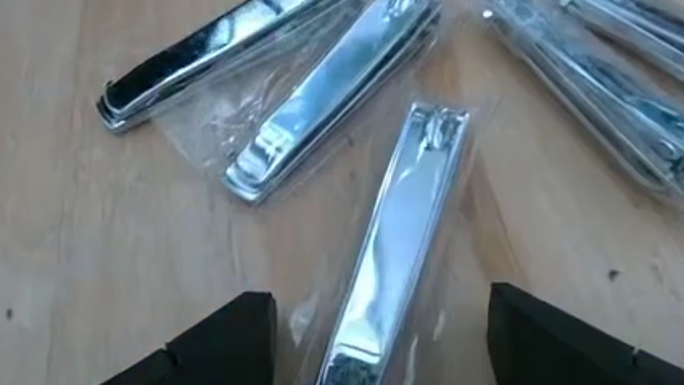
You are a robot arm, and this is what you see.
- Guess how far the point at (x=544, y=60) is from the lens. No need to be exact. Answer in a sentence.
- The point at (x=544, y=60) appears at a camera distance of 138 millimeters.
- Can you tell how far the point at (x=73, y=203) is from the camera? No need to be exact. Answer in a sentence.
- From where the picture was taken, the point at (x=73, y=203) is about 120 millimeters away.
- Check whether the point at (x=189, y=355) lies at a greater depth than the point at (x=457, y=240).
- No
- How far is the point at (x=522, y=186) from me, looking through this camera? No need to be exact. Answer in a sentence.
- The point at (x=522, y=186) is at a depth of 125 millimeters.
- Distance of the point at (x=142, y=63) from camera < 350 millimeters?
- Yes
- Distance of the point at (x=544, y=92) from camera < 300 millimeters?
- Yes
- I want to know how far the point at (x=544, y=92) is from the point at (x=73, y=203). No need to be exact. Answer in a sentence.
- The straight-line distance between the point at (x=544, y=92) and the point at (x=73, y=203) is 122 millimeters.
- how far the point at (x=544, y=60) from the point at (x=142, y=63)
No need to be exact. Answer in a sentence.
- As the crow flies, the point at (x=544, y=60) to the point at (x=142, y=63) is 109 millimeters.
